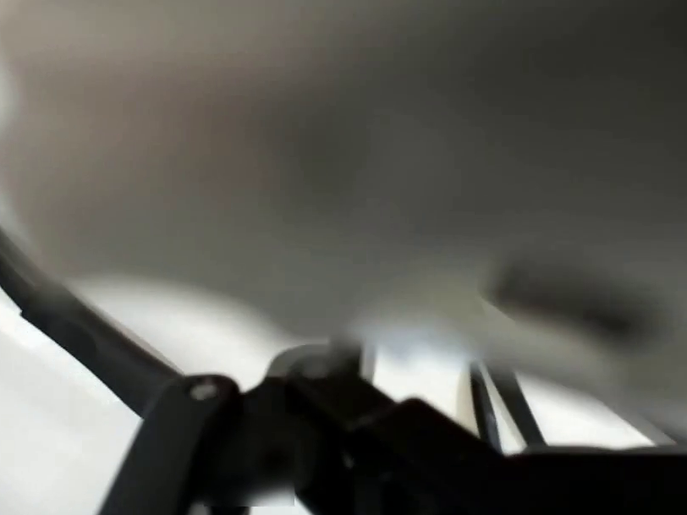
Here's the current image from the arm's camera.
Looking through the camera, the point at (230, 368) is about 32.8 cm away.
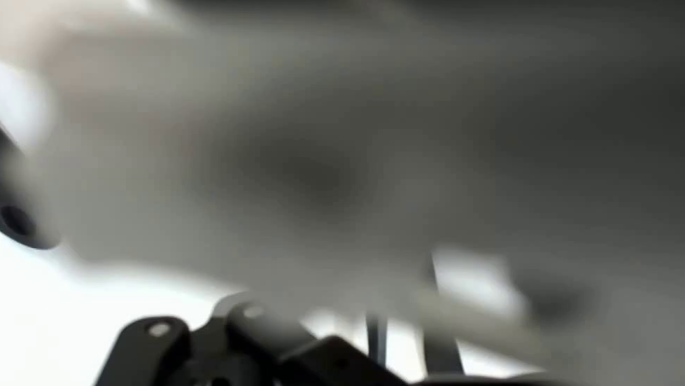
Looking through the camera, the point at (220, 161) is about 19.4 cm away.
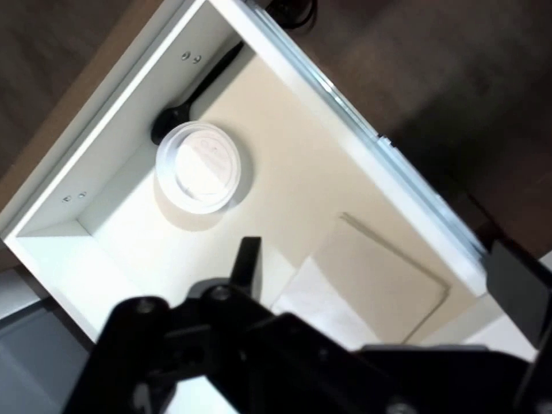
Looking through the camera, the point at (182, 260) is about 47.3 cm away.
